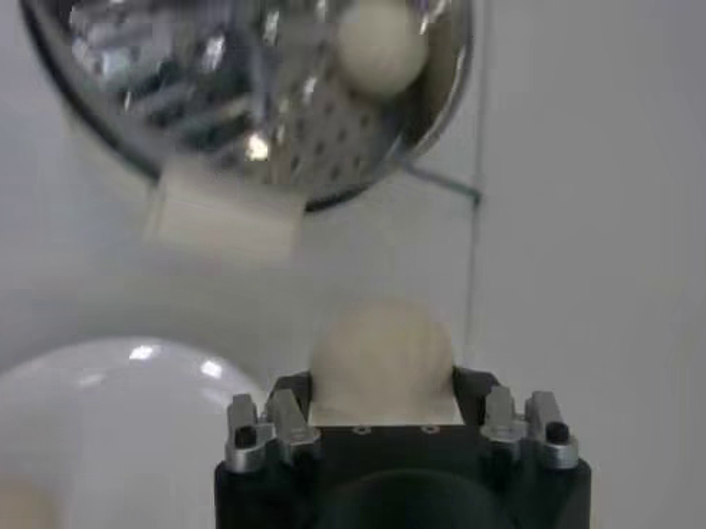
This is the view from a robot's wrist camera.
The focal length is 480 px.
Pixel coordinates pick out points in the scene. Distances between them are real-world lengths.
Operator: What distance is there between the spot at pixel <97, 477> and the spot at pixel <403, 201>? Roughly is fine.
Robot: 41 cm.
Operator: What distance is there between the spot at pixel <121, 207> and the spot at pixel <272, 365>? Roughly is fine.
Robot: 21 cm.
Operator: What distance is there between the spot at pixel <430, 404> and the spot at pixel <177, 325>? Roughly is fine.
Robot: 30 cm.
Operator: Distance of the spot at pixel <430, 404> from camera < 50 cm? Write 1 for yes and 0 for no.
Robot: 1
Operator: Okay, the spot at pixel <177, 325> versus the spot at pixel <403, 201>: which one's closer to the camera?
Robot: The spot at pixel <177, 325>.
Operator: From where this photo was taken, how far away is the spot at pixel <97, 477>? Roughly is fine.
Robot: 40 cm.
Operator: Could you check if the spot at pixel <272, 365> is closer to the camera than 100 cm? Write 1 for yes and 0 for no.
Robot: 1
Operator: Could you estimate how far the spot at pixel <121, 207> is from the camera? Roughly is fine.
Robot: 44 cm.
